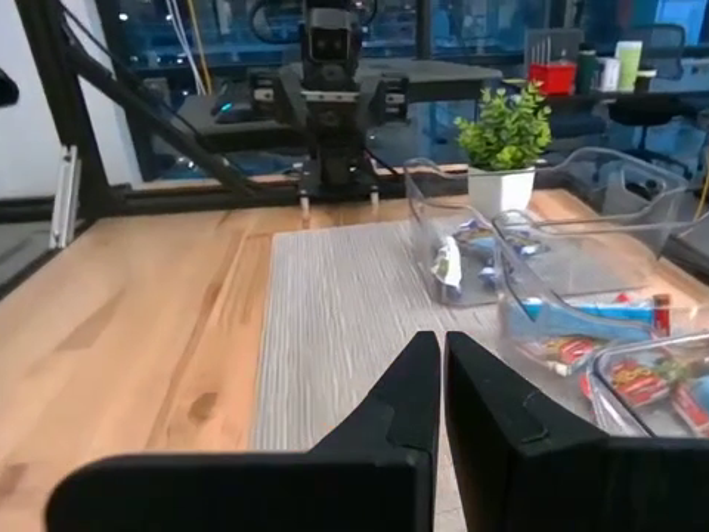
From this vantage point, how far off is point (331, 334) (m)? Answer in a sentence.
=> Relative to the camera, point (331, 334) sits at a depth of 0.429 metres.
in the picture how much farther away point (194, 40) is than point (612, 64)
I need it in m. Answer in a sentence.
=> Compared with point (612, 64), point (194, 40) is farther from the lens by 0.867 metres.
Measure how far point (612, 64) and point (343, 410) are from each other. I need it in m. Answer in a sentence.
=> Taking depth into account, point (612, 64) and point (343, 410) are 2.641 metres apart.
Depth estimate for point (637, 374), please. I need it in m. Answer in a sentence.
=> The depth of point (637, 374) is 0.334 metres.
